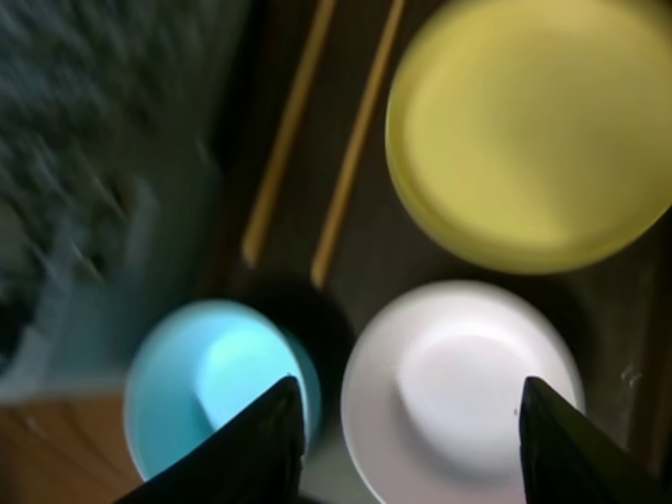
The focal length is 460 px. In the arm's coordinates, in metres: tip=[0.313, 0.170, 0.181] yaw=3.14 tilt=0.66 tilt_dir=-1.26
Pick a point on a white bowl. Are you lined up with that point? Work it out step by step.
White bowl: at (452, 347)
Spot straight below the gripper: (479, 366)
Offset right in the picture ≈ -0.015 m
Offset up in the picture ≈ 0.011 m
Picture right, in the arm's axes = (cos(yaw), sin(yaw)) = (cos(3.14), sin(3.14)) = (-1.000, 0.002)
Picture up, in the arm's axes = (-sin(yaw), cos(yaw)) = (-0.002, -1.000)
Move = offset right * picture right + offset up * picture up = -0.015 * (-1.000, 0.002) + 0.011 * (-0.002, -1.000) = (0.015, -0.011) m
Goal = tip + move = (0.313, 0.170) + (0.015, -0.011) = (0.328, 0.159) m
Length of the move = sqrt(0.015^2 + (-0.011)^2) = 0.019 m
Lined up (within 0.02 m)? 0.019 < 0.02, so yes
